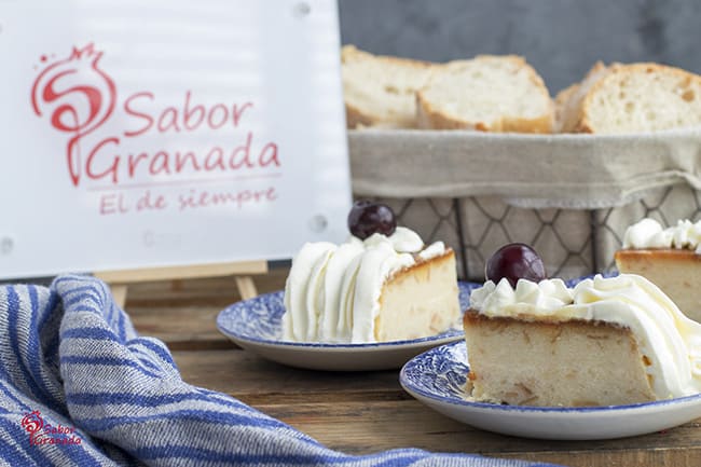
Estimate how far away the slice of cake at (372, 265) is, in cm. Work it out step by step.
Endpoints: (284, 288), (459, 288)
Actual size ≈ 8.7 cm
Apparent size = 459 - 284 = 175 px
Focal length ≈ 1740 px
Depth = focal length * actual size / apparent size = 1740 * 8.7 / 175 = 86.5 cm
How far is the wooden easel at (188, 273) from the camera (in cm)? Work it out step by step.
Endpoints: (95, 276), (268, 264)
Actual size ≈ 9.8 cm
Apparent size = sqrt((268 - 95)^2 + (276 - 264)^2) = 173 px
Depth = focal length * actual size / apparent size = 1740 * 9.8 / 173 = 98.6 cm
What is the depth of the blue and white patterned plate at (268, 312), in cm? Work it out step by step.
Endpoints: (216, 321), (465, 309)
Actual size ≈ 11.9 cm
Apparent size = sqrt((465 - 216)^2 + (321 - 309)^2) = 249 px
Depth = focal length * actual size / apparent size = 1740 * 11.9 / 249 = 83.2 cm
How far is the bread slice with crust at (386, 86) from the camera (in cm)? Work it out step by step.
Endpoints: (341, 67), (432, 67)
Actual size ≈ 6.0 cm
Apparent size = 432 - 341 = 91 px
Depth = focal length * actual size / apparent size = 1740 * 6.0 / 91 = 114.7 cm
